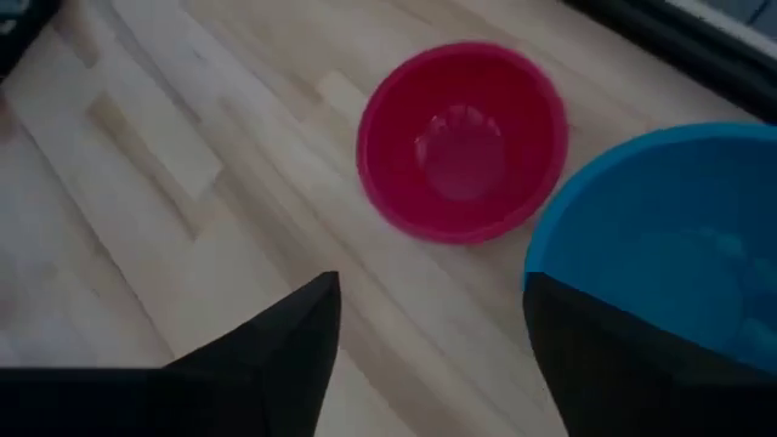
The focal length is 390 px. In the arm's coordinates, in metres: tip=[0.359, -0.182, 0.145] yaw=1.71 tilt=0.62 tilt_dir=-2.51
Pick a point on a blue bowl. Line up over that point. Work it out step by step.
Blue bowl: at (653, 237)
Going straight down, the gripper lands at: (482, 289)
Error right in the picture: about 0.097 m
Error up in the picture: about 0.029 m
Picture right, in the arm's axes = (cos(yaw), sin(yaw)) = (cos(1.71), sin(1.71)) = (-0.139, 0.990)
Picture up, in the arm's axes = (-sin(yaw), cos(yaw)) = (-0.990, -0.139)
Move = error right * picture right + error up * picture up = 0.097 * (-0.139, 0.990) + 0.029 * (-0.990, -0.139) = (-0.042, 0.092) m
Target = tip + move = (0.359, -0.182) + (-0.042, 0.092) = (0.317, -0.090) m
Length of the move = sqrt((-0.042)^2 + 0.092^2) = 0.101 m
Lined up before the move (within 0.02 m)? 0.101 >= 0.02, so no
